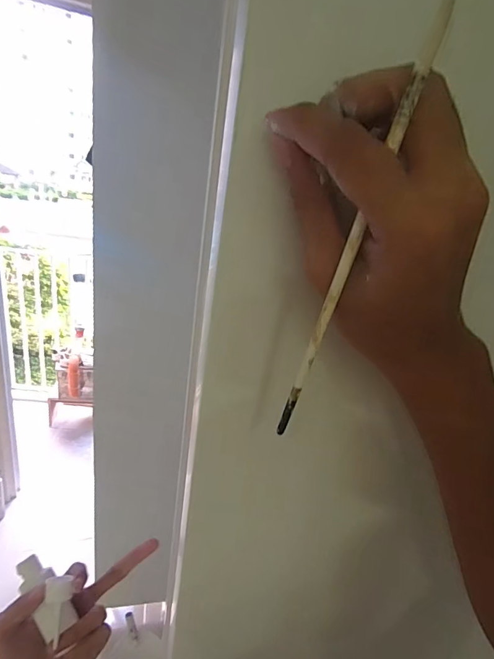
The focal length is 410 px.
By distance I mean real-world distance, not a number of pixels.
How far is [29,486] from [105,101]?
198.6 cm

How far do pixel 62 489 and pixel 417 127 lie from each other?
8.140 feet

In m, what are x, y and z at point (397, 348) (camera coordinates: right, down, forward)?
(0.073, 0.011, 0.207)

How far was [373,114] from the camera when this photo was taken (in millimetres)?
177

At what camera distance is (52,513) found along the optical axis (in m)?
1.995

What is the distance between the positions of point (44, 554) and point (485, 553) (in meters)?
2.104

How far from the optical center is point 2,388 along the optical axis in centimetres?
174.9

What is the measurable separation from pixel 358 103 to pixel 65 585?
1.342 ft

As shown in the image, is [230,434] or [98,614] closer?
[230,434]

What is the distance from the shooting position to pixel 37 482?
2.141 meters

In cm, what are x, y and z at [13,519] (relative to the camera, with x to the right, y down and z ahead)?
(-115.4, 94.8, 187.1)

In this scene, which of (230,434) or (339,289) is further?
(230,434)

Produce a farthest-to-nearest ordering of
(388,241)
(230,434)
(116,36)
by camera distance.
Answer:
1. (116,36)
2. (230,434)
3. (388,241)

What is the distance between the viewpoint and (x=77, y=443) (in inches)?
98.03

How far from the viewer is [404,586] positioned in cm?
39.6

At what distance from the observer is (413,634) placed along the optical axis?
421mm

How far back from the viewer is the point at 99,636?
0.349 meters

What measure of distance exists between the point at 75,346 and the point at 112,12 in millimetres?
2018

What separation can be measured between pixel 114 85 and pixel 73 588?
94.6 cm

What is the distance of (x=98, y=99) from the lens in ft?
2.986

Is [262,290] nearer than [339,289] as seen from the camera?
No

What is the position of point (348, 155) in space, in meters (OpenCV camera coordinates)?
(0.037, -0.064, 0.164)

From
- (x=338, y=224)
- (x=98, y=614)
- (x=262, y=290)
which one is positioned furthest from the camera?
(x=98, y=614)
